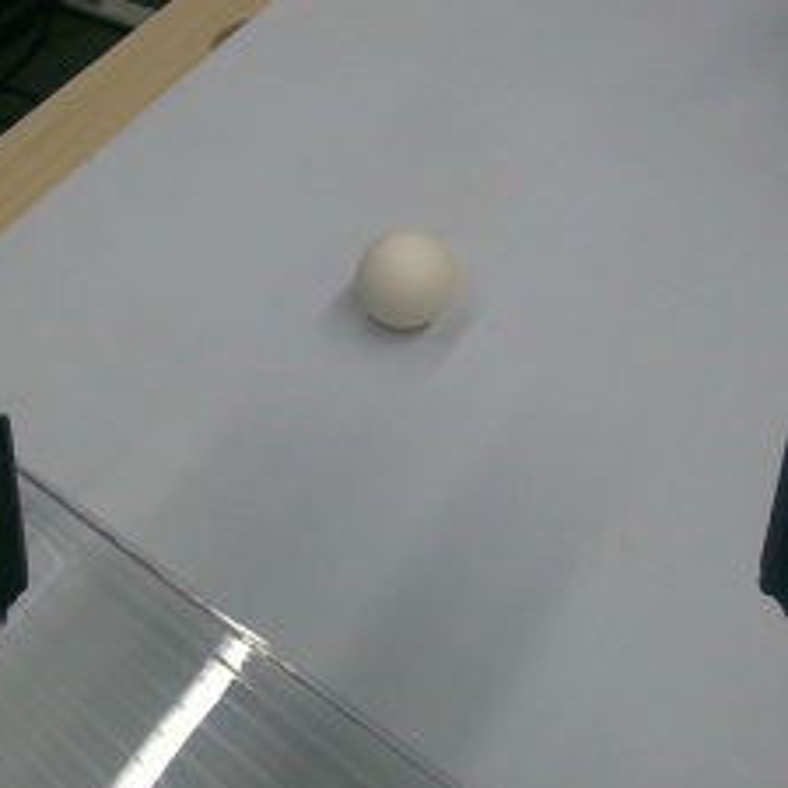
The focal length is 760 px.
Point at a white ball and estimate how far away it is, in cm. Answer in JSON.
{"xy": [404, 271], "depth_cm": 29.7}
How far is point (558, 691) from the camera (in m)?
0.24
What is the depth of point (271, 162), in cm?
39.8
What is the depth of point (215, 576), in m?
0.28
